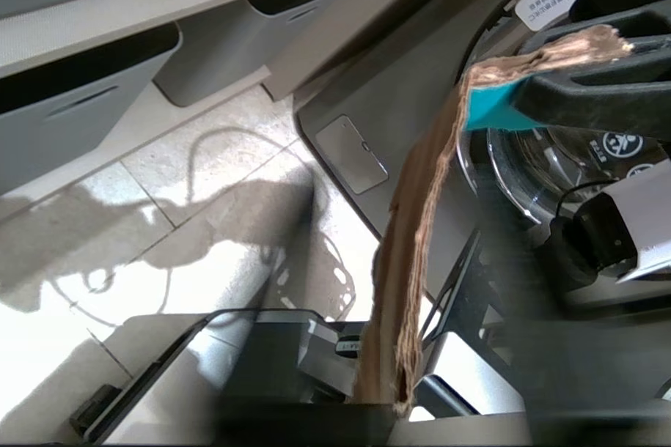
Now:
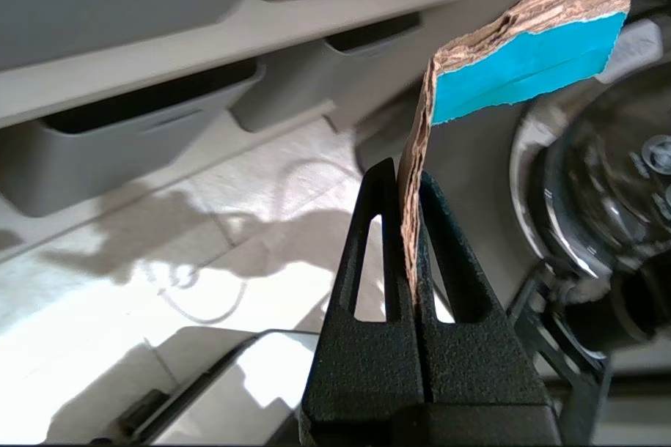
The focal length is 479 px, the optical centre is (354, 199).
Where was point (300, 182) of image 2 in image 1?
[241, 155]
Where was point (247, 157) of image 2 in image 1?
[180, 133]
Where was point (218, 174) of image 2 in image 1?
[150, 154]
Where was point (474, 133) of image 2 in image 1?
[413, 91]
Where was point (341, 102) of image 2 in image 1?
[276, 69]
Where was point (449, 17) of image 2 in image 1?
out of view
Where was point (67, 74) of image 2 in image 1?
out of view
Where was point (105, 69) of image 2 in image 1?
out of view
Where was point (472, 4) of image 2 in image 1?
out of view
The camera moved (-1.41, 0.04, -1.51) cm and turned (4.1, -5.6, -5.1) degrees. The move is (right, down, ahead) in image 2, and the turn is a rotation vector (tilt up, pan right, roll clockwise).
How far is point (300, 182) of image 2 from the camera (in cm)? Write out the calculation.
Match in image 1: (241, 155)
Lens distortion: small
Without the rotation = (241, 155) rotated by (-4.1, 5.6, 5.1) degrees = (293, 182)
Disparity in x = 293 - 300 = -7 px, too small to triangulate
Depth ≈ 101.3 cm
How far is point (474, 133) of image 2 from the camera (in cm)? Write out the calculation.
Match in image 1: (413, 91)
Lens distortion: small
Without the rotation = (413, 91) rotated by (-4.1, 5.6, 5.1) degrees = (468, 133)
Disparity in x = 468 - 474 = -6 px, too small to triangulate
Depth ≈ 85.7 cm
